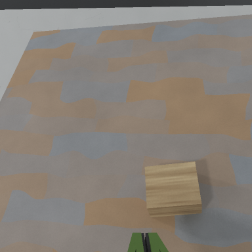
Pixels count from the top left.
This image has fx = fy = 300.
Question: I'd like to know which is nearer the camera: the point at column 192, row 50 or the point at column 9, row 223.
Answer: the point at column 9, row 223

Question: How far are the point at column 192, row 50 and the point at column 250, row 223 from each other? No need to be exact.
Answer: 7 inches

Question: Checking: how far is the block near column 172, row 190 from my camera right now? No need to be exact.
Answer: 8 inches

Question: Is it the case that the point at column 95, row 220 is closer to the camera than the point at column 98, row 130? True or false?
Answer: true

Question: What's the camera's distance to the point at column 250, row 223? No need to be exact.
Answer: 8 inches

